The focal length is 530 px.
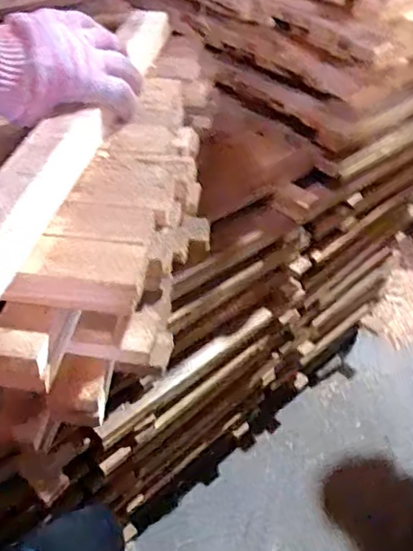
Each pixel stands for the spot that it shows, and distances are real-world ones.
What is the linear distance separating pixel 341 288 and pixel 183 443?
515 mm

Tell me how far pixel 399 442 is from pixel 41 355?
1.296 meters

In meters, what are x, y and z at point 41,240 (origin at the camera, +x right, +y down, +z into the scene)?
(-0.120, -0.026, 0.383)

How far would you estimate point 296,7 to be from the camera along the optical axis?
0.867m

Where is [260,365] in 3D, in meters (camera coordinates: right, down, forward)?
(0.114, 0.191, 1.148)

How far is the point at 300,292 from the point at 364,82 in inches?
15.68

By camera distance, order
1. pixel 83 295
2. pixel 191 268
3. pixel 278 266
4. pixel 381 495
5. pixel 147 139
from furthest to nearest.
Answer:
pixel 381 495 > pixel 278 266 > pixel 191 268 > pixel 147 139 > pixel 83 295

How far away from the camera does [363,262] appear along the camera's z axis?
1307 millimetres

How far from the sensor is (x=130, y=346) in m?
0.420

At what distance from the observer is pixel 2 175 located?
1.265 feet

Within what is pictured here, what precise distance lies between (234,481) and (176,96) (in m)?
1.043

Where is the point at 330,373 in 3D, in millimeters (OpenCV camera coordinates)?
(354, 281, 1574)

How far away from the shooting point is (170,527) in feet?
4.076

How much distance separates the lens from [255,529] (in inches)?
49.63

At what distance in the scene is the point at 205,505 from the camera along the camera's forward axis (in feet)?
4.218

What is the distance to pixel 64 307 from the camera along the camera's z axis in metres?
0.379

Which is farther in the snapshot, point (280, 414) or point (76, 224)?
point (280, 414)

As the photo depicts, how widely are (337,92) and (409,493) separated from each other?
97.0cm

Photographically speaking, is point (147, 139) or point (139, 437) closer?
point (147, 139)

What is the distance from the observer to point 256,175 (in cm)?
88.5

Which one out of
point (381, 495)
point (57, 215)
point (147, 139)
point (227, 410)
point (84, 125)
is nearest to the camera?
point (57, 215)

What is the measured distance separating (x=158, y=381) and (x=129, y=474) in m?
0.196
